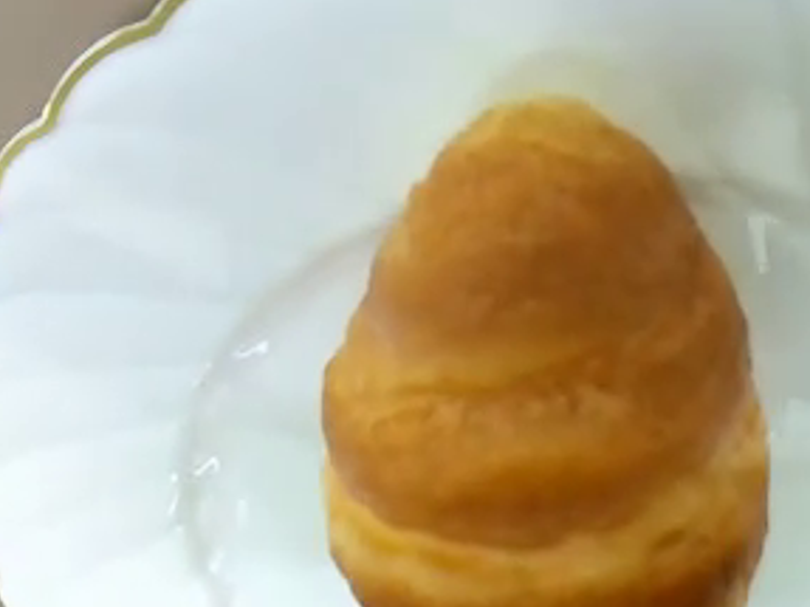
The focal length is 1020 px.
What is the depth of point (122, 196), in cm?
11.9
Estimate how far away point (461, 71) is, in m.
0.106
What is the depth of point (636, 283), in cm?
9.2
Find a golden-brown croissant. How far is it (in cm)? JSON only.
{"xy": [546, 450], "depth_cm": 9.3}
